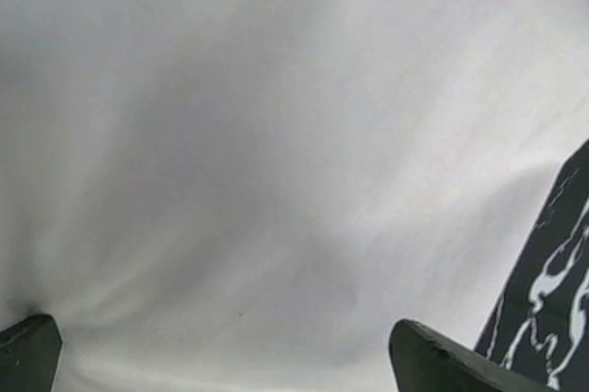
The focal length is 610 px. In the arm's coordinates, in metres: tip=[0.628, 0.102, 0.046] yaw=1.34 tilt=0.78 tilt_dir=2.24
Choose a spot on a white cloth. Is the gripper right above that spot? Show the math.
White cloth: at (235, 125)
Going straight down, the gripper lands at: (175, 304)
Offset right in the image ≈ 0.017 m
Offset up in the image ≈ 0.048 m
Image right, in the arm's axes = (cos(yaw), sin(yaw)) = (cos(1.34), sin(1.34)) = (0.229, 0.973)
Image up, in the arm's axes = (-sin(yaw), cos(yaw)) = (-0.973, 0.229)
Move = offset right × image right + offset up × image up = 0.017 × (0.229, 0.973) + 0.048 × (-0.973, 0.229) = (-0.043, 0.028) m
Goal = tip + move = (0.628, 0.102) + (-0.043, 0.028) = (0.585, 0.130) m
Length of the move = √((-0.043)² + 0.028²) = 0.051 m
Lined up (within 0.02 m)? 0.051 ≥ 0.02, so no
